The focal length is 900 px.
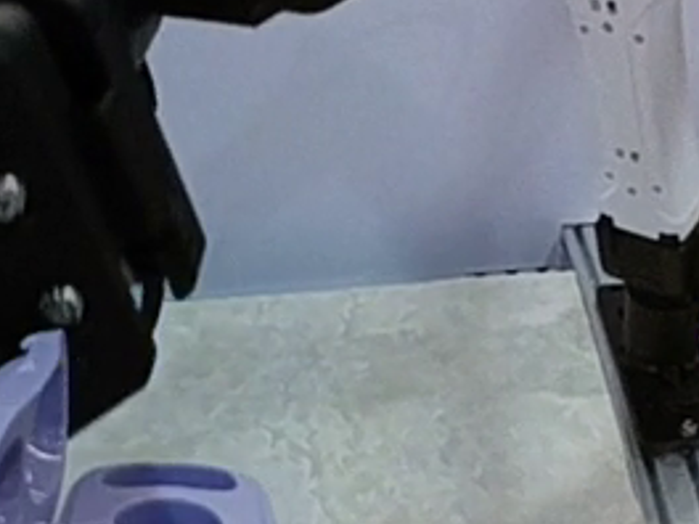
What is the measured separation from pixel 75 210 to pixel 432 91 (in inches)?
26.93

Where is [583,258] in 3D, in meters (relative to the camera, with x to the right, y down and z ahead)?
(0.217, -0.004, 0.816)

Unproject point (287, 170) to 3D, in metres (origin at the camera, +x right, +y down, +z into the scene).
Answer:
(-0.057, -0.084, 0.828)

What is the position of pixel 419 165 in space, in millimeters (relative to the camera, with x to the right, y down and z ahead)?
(65, -88, 825)

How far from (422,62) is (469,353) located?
0.25 m

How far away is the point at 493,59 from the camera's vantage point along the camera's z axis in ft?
2.54

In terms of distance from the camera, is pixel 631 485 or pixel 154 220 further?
pixel 631 485

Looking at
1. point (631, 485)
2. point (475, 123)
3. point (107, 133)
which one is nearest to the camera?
point (107, 133)

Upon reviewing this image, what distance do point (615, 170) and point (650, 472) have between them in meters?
0.20

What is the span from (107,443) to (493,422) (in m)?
0.29

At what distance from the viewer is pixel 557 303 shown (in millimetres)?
762

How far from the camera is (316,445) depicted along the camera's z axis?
2.119 feet

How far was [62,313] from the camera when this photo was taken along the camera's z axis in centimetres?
13.3

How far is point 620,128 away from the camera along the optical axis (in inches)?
20.41

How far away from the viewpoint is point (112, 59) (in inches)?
5.43

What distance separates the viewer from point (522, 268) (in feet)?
2.89

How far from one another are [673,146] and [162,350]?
1.507ft

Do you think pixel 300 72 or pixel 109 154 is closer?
pixel 109 154

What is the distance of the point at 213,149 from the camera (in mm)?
820

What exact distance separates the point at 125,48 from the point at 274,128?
0.67 m

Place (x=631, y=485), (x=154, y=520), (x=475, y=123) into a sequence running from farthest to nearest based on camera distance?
1. (x=475, y=123)
2. (x=631, y=485)
3. (x=154, y=520)

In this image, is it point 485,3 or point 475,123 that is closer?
point 485,3

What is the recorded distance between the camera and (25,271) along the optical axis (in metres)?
0.13
